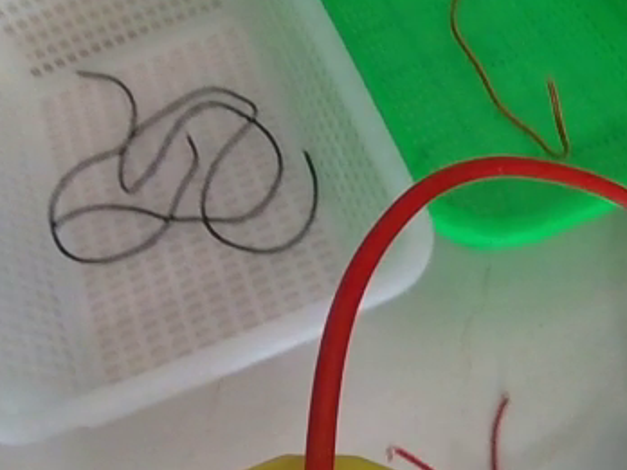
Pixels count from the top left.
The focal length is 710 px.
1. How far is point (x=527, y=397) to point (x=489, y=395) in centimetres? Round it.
2 centimetres
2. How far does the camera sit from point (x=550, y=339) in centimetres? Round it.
45 centimetres
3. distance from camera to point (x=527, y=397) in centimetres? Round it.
43 centimetres
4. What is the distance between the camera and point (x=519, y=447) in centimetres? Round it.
42 centimetres
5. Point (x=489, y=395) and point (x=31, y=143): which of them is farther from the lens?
point (x=31, y=143)
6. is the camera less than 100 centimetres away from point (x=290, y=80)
yes
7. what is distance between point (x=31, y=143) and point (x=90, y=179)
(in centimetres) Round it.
6 centimetres
